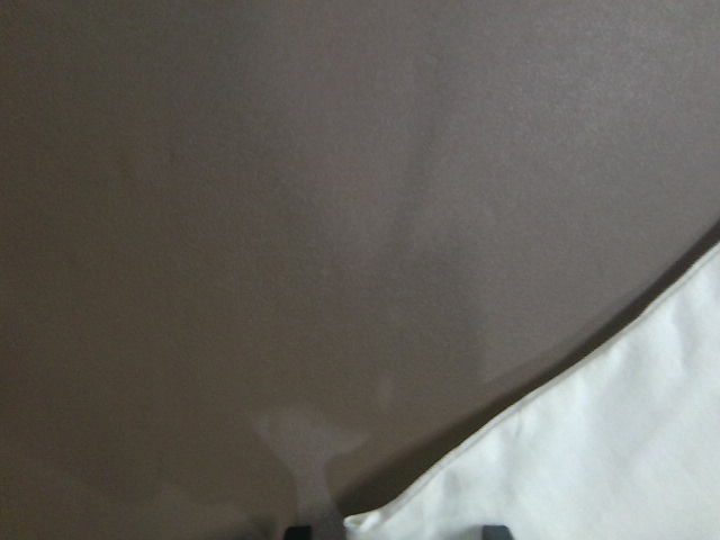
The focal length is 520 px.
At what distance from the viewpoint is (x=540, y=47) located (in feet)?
0.539

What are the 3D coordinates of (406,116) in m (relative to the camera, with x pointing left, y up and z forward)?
(-0.014, 0.047, 0.157)

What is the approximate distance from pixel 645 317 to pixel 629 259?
2.0 cm

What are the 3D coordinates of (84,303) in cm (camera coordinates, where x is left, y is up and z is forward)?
(7.5, -0.8, 14.3)

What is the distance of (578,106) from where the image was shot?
0.168 meters

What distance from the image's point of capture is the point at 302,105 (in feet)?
0.496

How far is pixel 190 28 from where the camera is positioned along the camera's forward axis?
144 mm

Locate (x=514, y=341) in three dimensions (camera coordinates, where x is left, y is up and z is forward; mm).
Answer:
(-50, -22, 170)

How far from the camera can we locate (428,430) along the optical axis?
0.165 metres

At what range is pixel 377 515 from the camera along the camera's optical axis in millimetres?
157

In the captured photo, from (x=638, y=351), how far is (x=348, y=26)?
14.0 centimetres

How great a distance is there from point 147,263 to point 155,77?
0.051 m

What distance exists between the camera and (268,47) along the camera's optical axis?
14.8 cm

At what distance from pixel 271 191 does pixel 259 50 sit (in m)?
0.040

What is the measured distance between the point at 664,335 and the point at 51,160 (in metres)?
0.197

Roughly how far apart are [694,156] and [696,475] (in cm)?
11.2

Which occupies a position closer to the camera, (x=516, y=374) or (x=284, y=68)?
(x=284, y=68)

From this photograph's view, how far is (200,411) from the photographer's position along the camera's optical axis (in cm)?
15.1

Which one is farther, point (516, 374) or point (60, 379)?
point (516, 374)

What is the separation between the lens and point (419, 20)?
15.6cm
